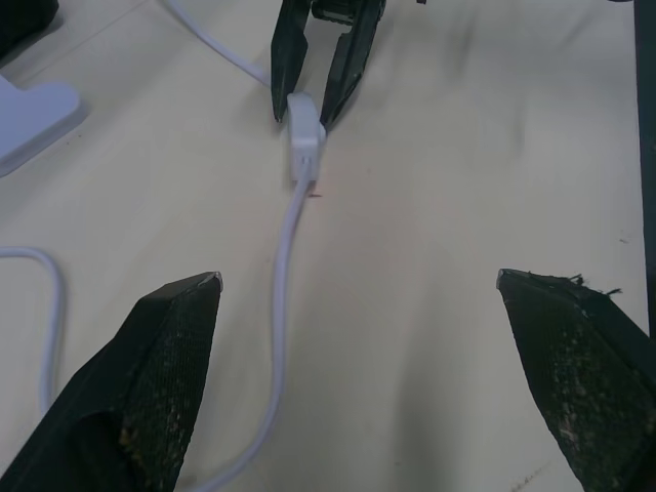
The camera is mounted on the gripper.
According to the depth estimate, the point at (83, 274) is 18.6 centimetres from the camera.
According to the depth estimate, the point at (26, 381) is 15.9 centimetres from the camera.
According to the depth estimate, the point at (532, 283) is 8.8 centimetres from the camera.
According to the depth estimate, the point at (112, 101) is 25.6 centimetres from the camera.
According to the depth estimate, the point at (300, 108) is 22.1 centimetres from the camera.
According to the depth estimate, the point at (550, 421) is 7.9 centimetres from the camera.
